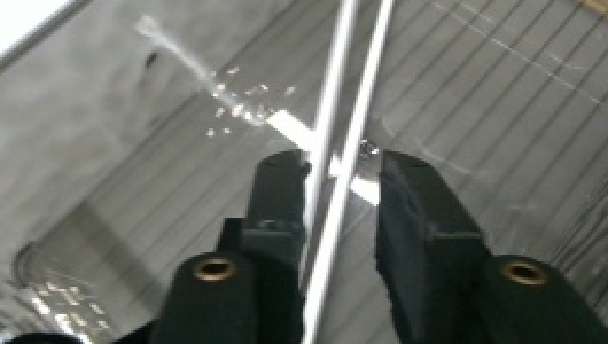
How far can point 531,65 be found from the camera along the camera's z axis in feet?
0.67

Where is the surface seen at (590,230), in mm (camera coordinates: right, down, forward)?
(101, 21, 179)

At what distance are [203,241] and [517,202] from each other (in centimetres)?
11.8

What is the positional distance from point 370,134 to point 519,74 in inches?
2.62

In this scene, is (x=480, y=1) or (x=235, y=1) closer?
(x=235, y=1)

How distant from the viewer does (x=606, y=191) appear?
0.18 meters

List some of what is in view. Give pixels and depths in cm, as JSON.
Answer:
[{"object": "white chopstick", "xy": [354, 143], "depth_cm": 19.9}]

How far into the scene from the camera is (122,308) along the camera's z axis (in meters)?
0.18

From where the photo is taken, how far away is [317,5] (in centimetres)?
22.3

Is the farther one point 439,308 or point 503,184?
point 503,184

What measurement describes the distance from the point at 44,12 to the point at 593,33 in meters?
0.25

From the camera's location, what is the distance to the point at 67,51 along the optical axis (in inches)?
5.93

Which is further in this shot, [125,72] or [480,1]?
[480,1]

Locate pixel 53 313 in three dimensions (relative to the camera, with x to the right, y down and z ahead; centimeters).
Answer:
(-9.4, 5.3, 18.5)

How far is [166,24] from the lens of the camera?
17.6cm

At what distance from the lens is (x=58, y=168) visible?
0.18 meters

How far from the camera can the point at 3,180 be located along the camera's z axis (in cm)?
16.3
